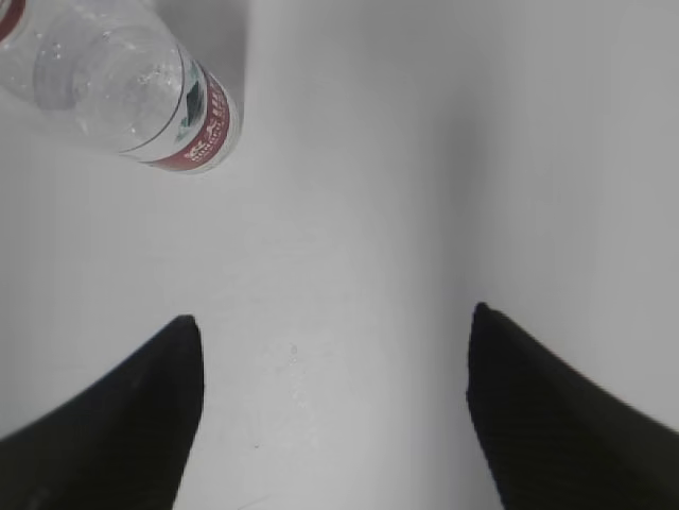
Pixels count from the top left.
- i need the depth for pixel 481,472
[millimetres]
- 354 millimetres.
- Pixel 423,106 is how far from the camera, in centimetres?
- 34.8 centimetres.
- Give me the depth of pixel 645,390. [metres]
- 0.353 metres.
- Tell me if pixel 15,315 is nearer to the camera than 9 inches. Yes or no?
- No.
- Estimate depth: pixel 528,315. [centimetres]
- 35.2 centimetres.
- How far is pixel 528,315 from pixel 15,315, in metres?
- 0.345 metres.
